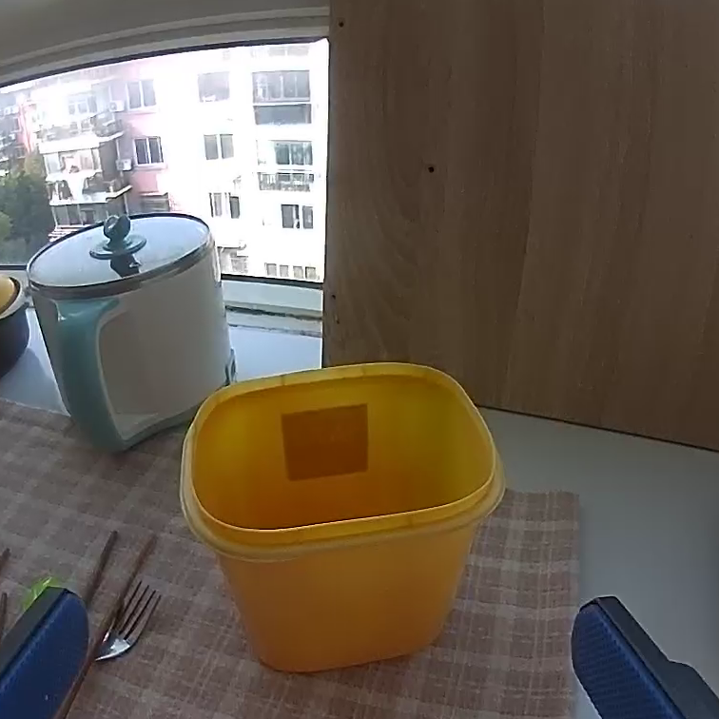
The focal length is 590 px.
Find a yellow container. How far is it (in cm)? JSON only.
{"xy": [339, 493], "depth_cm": 36.6}
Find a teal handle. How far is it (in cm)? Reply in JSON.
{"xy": [69, 330], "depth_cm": 39.4}
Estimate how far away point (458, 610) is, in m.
0.357
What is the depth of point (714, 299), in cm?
40.7
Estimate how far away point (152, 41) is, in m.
0.492
